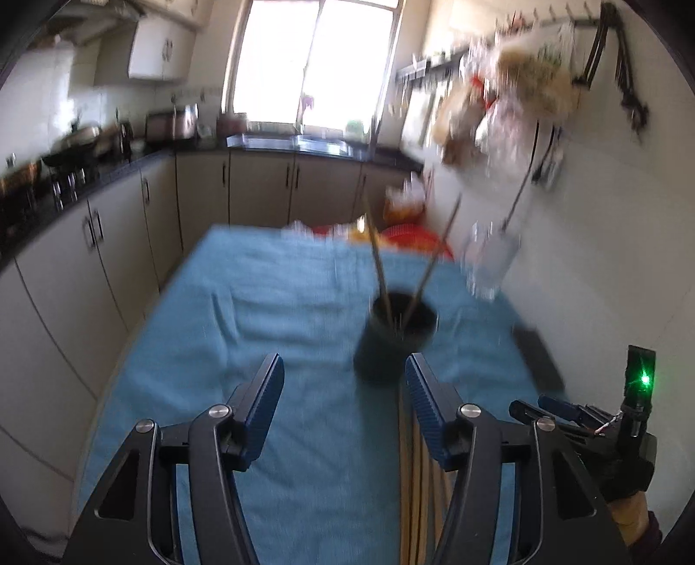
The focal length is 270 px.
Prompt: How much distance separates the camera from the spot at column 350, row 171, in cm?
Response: About 135.4 centimeters

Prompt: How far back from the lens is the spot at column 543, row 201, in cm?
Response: About 54.9 centimeters

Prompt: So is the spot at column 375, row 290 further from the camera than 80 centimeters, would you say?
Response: No

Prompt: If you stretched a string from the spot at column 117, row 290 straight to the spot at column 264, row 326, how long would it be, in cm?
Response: About 101.6 centimeters

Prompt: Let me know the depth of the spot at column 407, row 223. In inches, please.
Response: About 52.1 inches

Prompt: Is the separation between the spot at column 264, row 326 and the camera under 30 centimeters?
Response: No

